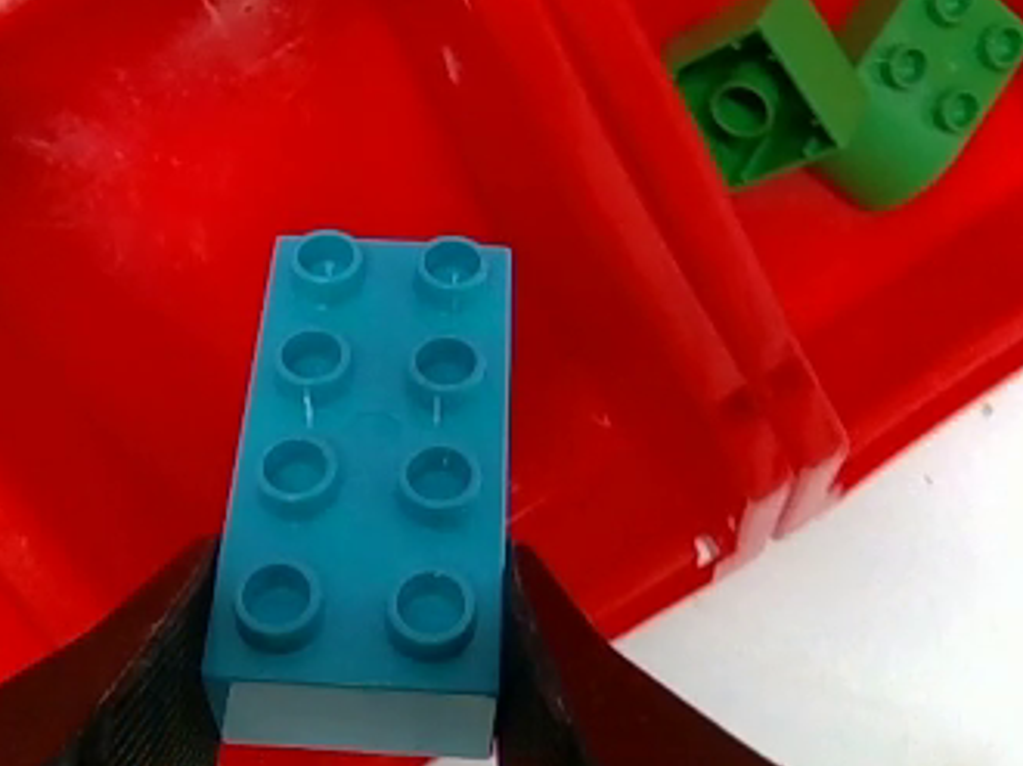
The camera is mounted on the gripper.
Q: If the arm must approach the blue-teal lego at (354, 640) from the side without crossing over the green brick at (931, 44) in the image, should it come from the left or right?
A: left
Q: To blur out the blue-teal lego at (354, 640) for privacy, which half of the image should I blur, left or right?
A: left
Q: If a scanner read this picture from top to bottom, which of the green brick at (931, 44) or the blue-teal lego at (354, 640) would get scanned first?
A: the green brick
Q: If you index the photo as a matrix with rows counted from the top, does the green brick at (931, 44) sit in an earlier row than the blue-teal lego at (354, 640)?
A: yes
